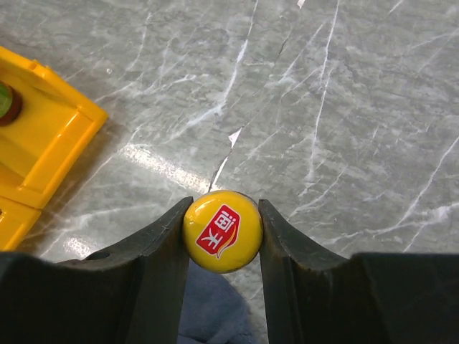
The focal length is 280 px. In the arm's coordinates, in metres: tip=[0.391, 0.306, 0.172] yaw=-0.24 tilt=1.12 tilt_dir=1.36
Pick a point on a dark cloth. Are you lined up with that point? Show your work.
Dark cloth: pixel (214, 318)
Spot straight below the gripper: (224, 205)
Gap right in the picture ~ -0.024 m
Gap up in the picture ~ -0.091 m
Picture right, in the arm's axes = (cos(yaw), sin(yaw)) = (cos(-0.24), sin(-0.24)) = (0.971, -0.238)
Picture up, in the arm's axes = (-sin(yaw), cos(yaw)) = (0.238, 0.971)
Move = gap right * picture right + gap up * picture up = -0.024 * (0.971, -0.238) + (-0.091) * (0.238, 0.971) = (-0.045, -0.083) m
New position = tip + move = (0.391, 0.306) + (-0.045, -0.083) = (0.346, 0.223) m
Distance to move = sqrt((-0.045)**2 + (-0.083)**2) = 0.094 m
Lined up (within 0.02 m)? 0.094 >= 0.02, so no
